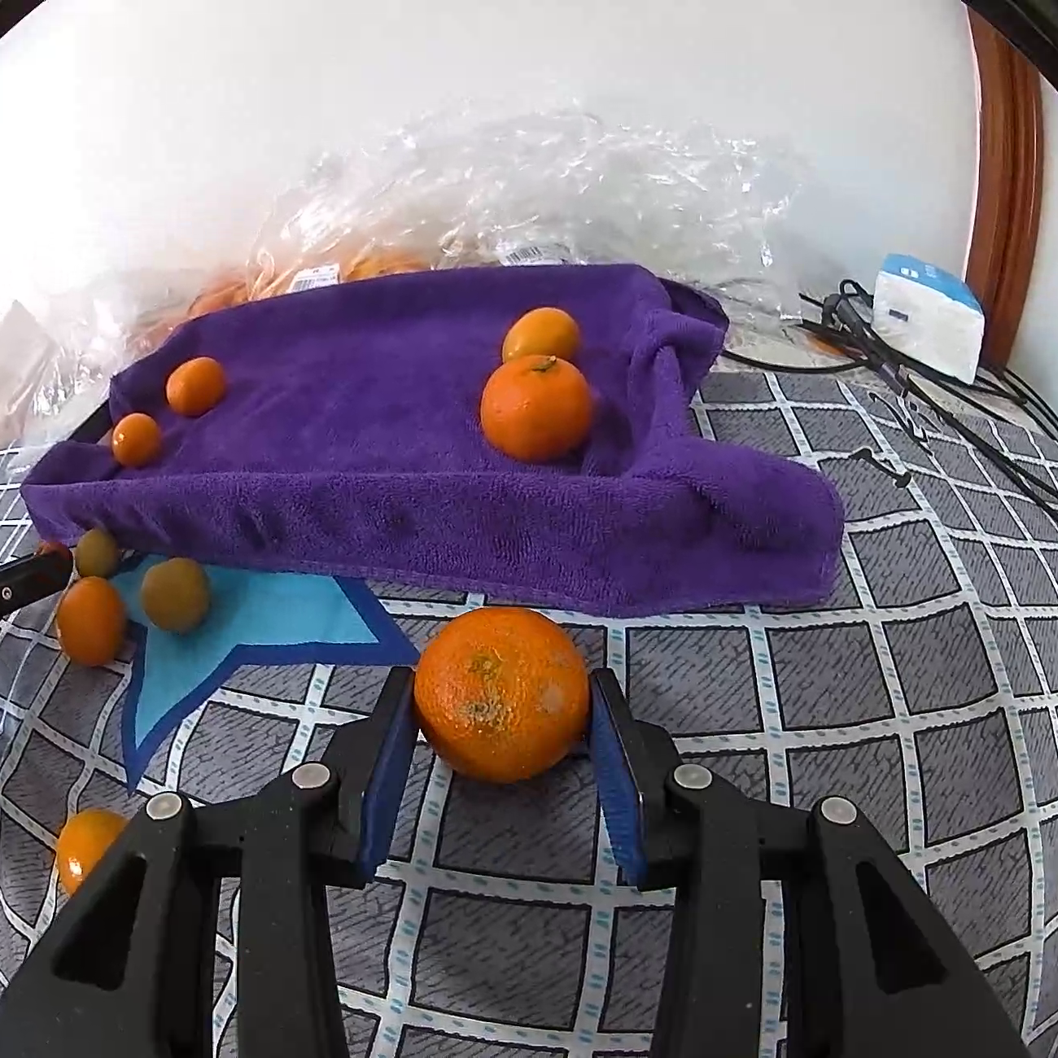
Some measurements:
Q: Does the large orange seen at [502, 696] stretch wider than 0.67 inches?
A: Yep
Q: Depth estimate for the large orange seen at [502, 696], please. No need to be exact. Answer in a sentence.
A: From the lens, the large orange seen at [502, 696] is about 4 inches away.
